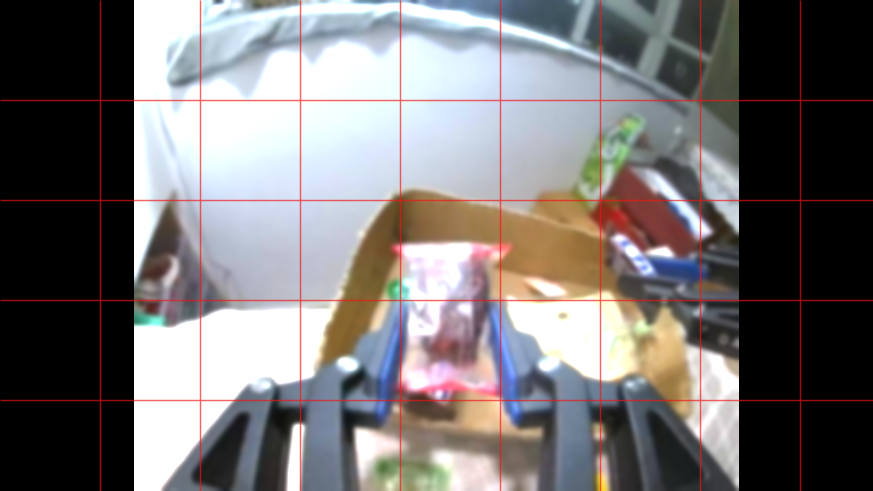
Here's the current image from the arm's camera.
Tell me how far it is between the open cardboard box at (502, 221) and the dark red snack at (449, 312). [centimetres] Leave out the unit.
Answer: 15.3
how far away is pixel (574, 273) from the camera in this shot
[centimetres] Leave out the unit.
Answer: 26.4
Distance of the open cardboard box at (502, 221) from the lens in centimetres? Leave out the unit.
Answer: 24.5
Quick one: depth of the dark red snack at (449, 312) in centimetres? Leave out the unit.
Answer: 10.8
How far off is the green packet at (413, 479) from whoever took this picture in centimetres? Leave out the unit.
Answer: 14.3
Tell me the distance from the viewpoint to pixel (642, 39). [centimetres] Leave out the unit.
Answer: 120.1
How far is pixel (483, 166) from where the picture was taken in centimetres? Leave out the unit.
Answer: 68.9
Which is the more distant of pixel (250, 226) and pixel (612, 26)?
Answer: pixel (612, 26)
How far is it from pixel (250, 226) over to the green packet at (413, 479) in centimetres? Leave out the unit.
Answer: 64.8
